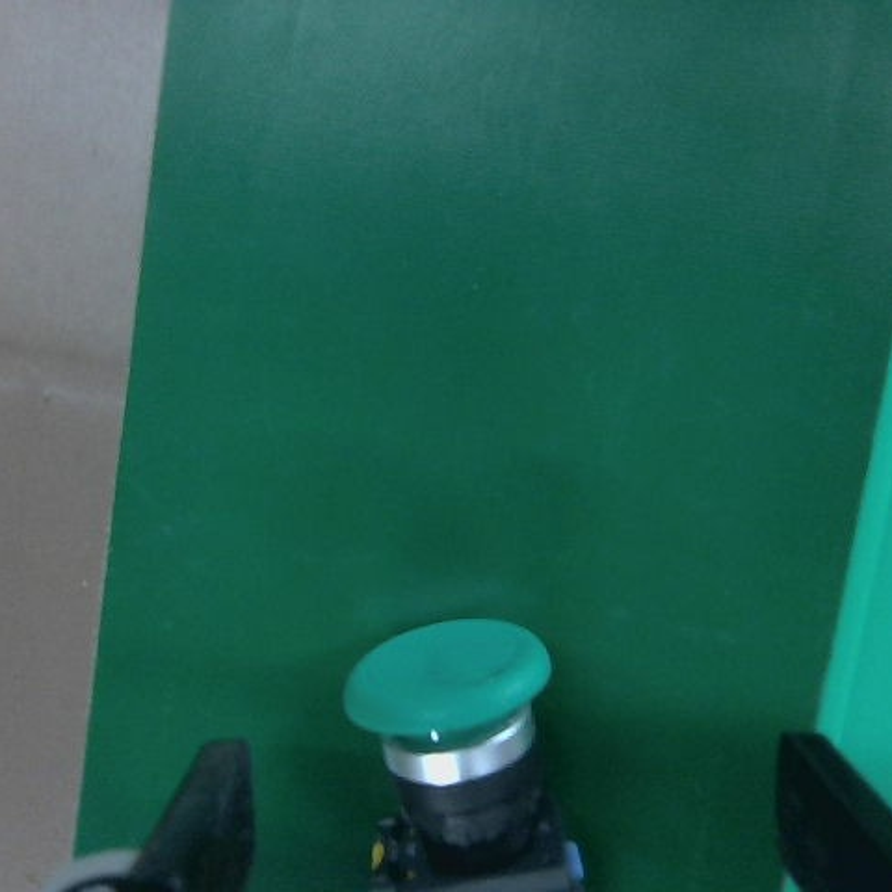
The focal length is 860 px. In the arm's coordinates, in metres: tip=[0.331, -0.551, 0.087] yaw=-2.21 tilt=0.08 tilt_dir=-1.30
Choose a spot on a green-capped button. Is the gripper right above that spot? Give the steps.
Green-capped button: pixel (439, 682)
Where the gripper would land: (509, 757)
Gap right in the image: about -0.012 m
Gap up in the image: about 0.015 m
Image right, in the arm's axes = (cos(yaw), sin(yaw)) = (cos(-2.21), sin(-2.21)) = (-0.597, -0.803)
Image up, in the arm's axes = (-sin(yaw), cos(yaw)) = (0.803, -0.597)
Move = gap right * image right + gap up * image up = -0.012 * (-0.597, -0.803) + 0.015 * (0.803, -0.597) = (0.019, 0.001) m
Goal = tip + move = (0.331, -0.551) + (0.019, 0.001) = (0.350, -0.550) m
Distance to move = sqrt(0.019^2 + 0.001^2) = 0.019 m
Lined up (within 0.02 m)? 0.019 < 0.02, so yes
